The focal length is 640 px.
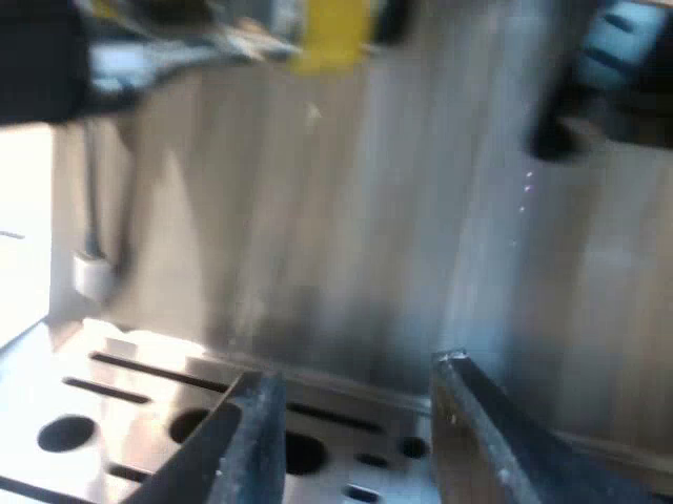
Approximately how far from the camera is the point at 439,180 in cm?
20.8

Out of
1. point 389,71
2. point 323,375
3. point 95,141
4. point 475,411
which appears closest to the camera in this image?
point 475,411

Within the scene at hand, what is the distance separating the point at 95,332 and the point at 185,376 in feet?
0.155

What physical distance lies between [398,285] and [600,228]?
0.227ft

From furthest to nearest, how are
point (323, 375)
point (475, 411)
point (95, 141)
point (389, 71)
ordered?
point (323, 375), point (95, 141), point (389, 71), point (475, 411)

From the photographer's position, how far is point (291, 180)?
0.221 metres

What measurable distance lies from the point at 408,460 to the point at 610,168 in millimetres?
114

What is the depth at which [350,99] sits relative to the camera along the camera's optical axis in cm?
20.5

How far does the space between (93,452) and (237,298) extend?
7.4 centimetres

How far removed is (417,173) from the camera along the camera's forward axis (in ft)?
0.685

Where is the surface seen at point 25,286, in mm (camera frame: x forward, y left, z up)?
(295, 146, -10)

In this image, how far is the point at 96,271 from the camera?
244 mm

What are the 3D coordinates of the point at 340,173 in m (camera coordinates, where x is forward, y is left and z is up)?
(0.216, 0.002, 0.030)

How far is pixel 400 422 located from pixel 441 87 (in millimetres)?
119

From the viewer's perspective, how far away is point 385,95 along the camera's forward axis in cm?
20.1

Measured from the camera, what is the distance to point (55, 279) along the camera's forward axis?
0.868 feet

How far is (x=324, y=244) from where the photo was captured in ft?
0.751

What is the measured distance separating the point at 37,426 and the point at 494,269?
159mm

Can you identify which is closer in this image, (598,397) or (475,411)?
(475,411)

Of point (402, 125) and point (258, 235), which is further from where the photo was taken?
point (258, 235)

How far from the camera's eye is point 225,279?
0.246 m

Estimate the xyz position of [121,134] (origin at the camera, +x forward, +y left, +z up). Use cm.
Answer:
(22.9, 8.0, 4.6)

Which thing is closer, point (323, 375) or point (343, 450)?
point (343, 450)
